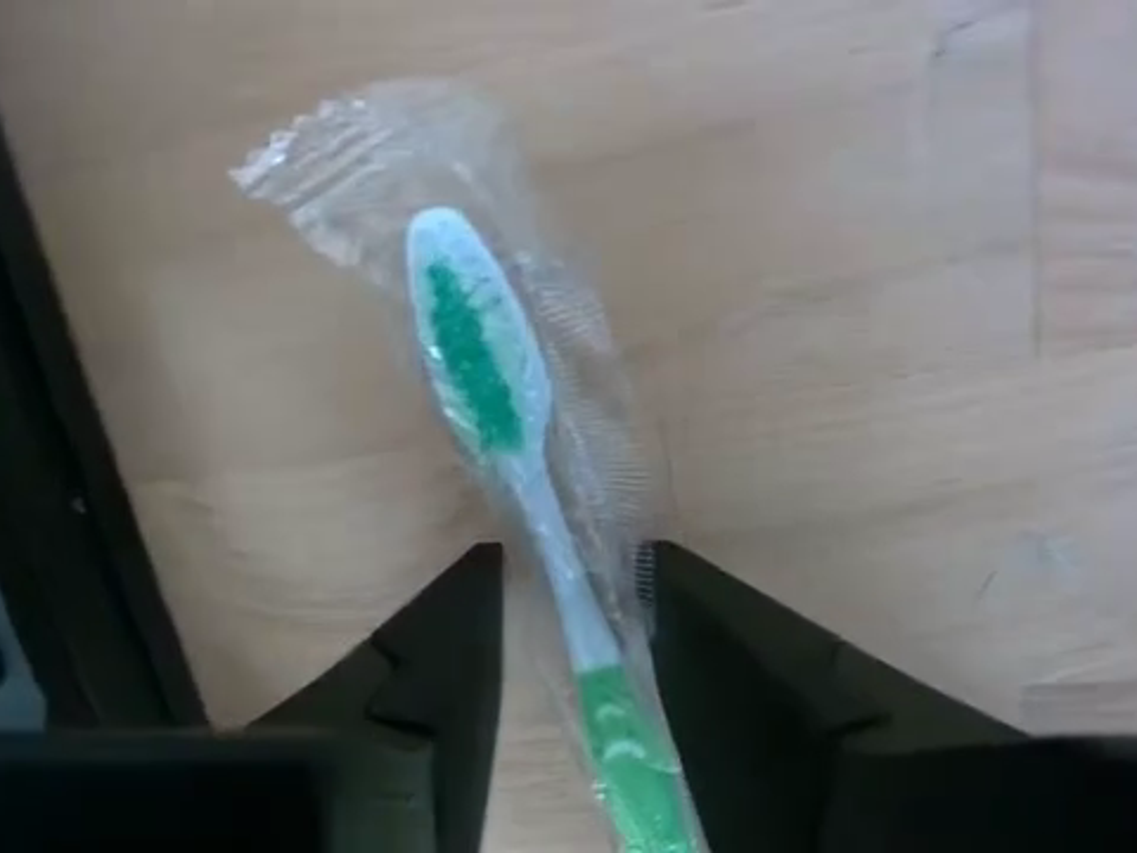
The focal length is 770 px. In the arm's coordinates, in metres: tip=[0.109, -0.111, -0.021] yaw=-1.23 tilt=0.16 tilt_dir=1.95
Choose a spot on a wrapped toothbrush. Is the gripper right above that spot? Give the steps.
Wrapped toothbrush: at (534, 536)
Going straight down, the gripper lands at: (574, 568)
Error right in the image ≈ -0.005 m
Error up in the image ≈ 0.009 m
Image right, in the arm's axes = (cos(yaw), sin(yaw)) = (cos(-1.23), sin(-1.23)) = (0.334, -0.942)
Image up, in the arm's axes = (-sin(yaw), cos(yaw)) = (0.942, 0.334)
Move = error right · image right + error up · image up = -0.005 · (0.334, -0.942) + 0.009 · (0.942, 0.334) = (0.007, 0.008) m
New position = tip + move = (0.109, -0.111) + (0.007, 0.008) = (0.116, -0.103) m
Distance to move = √(0.007² + 0.008²) = 0.011 m
Lined up (within 0.02 m)? 0.011 < 0.02, so yes
